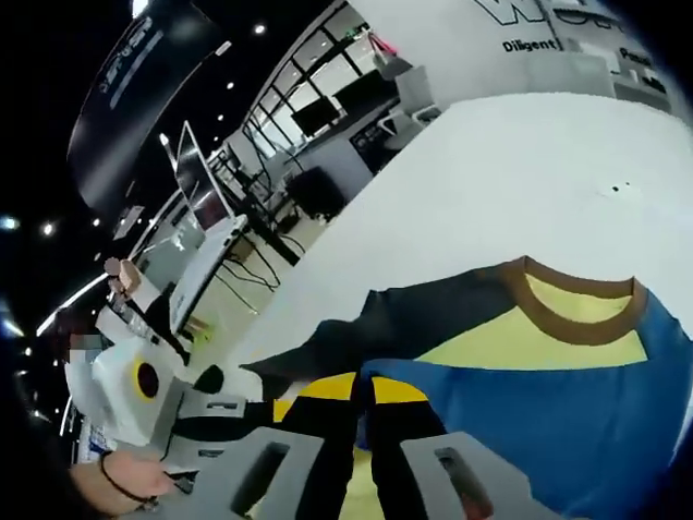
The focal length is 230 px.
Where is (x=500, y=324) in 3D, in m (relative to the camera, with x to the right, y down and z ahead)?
(0.124, 0.051, 0.150)

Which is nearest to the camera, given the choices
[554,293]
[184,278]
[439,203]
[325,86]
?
[554,293]

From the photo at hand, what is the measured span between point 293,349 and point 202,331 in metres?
2.823

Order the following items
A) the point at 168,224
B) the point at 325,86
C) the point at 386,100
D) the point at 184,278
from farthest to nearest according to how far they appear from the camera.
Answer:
the point at 168,224, the point at 325,86, the point at 386,100, the point at 184,278

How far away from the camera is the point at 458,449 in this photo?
4.4 centimetres

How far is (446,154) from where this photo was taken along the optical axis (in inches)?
16.15

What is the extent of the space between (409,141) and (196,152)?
157.2cm

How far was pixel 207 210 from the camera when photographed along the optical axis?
46.9 centimetres

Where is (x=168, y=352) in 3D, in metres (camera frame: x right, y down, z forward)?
(-3.167, 1.568, 2.896)

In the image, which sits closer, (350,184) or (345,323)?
(345,323)

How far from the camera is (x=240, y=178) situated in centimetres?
256.1

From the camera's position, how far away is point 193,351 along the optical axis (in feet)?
7.793

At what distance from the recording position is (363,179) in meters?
2.014

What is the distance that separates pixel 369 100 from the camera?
2523 mm

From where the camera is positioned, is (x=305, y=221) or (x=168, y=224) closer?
(x=305, y=221)

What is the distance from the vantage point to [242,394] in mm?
275

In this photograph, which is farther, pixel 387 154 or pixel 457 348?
pixel 387 154

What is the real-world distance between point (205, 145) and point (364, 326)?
5.874 m

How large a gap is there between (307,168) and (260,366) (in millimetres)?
2333

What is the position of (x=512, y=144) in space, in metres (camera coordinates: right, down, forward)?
(0.302, -0.219, 0.303)

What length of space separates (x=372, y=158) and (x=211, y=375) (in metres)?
1.965

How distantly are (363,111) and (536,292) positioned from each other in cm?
250.5

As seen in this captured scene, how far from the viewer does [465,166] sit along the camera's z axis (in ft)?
1.112
